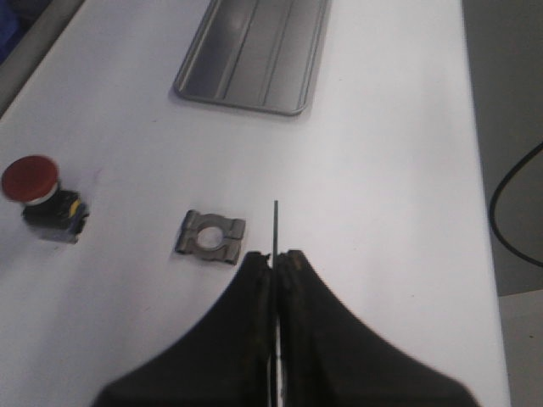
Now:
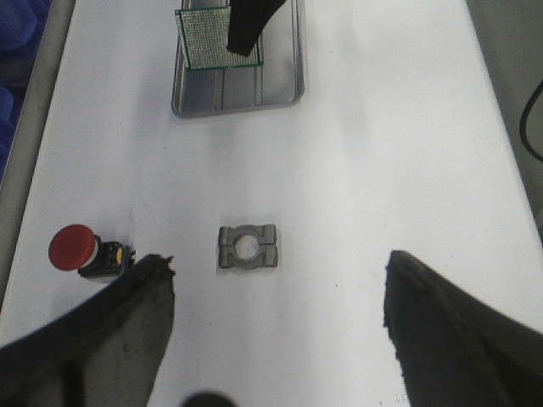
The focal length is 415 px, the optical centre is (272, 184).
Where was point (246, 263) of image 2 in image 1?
[205, 252]
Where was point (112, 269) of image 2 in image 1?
[61, 219]
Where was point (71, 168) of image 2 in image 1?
[50, 114]
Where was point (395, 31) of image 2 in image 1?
[405, 79]
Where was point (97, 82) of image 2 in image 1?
[105, 43]
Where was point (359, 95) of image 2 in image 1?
[358, 124]
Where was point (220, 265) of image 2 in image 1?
[176, 249]
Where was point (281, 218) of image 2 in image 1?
[252, 218]
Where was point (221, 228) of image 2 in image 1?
[190, 211]
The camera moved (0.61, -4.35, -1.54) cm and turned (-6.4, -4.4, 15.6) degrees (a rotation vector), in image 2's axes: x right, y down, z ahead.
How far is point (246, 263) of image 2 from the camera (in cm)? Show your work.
Match in image 1: (205, 252)
Lens distortion: small
Without the rotation = (205, 252) rotated by (6.4, 4.4, -15.6) degrees = (252, 216)
Parallax in y = 216 − 263 = -47 px
Pixels from centre = 216 − 184 = 32 px
Depth = (focal length × move down − pixels from centre × move ahead) / parallax = (415 × (-4.35) − 32 × (-1.54)) / (-47) = (-1805.25 − (-49.28)) / (-47) = -1755.97 / (-47) = 37.4 cm
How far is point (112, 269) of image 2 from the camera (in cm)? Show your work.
Match in image 1: (61, 219)
Lens distortion: small
Without the rotation = (61, 219) rotated by (6.4, 4.4, -15.6) degrees = (111, 222)
Parallax in y = 222 − 269 = -47 px
Pixels from centre = 222 − 184 = 38 px
Depth = (focal length × move down − pixels from centre × move ahead) / parallax = (415 × (-4.35) − 38 × (-1.54)) / (-47) = (-1805.25 − (-58.52)) / (-47) = -1746.73 / (-47) = 37.2 cm
